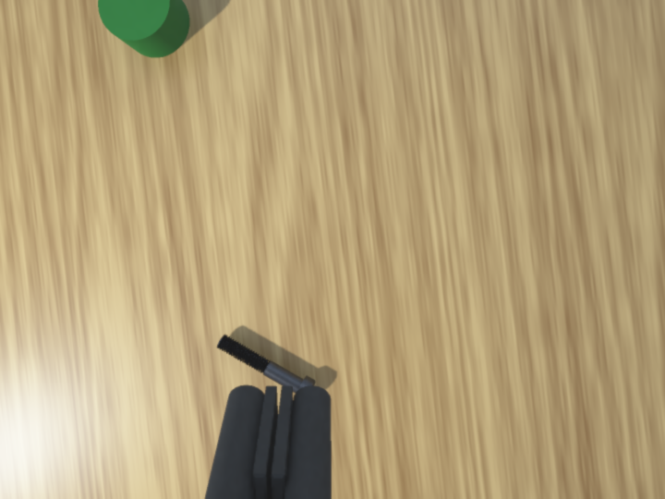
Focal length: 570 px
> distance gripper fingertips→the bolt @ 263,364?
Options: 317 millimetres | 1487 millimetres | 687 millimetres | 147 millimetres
147 millimetres
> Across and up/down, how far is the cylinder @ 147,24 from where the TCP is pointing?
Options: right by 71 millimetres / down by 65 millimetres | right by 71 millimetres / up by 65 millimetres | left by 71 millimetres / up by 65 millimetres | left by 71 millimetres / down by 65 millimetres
left by 71 millimetres / up by 65 millimetres
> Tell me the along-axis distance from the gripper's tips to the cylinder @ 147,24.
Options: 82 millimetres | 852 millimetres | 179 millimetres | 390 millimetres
179 millimetres
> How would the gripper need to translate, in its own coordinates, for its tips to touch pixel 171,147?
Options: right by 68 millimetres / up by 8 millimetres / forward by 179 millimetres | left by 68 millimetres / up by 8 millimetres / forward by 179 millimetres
left by 68 millimetres / up by 8 millimetres / forward by 179 millimetres
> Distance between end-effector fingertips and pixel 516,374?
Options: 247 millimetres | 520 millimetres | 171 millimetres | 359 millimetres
171 millimetres
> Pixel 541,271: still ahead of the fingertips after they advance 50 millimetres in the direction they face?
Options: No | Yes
Yes
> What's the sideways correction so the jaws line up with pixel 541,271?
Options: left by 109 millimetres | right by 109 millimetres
right by 109 millimetres
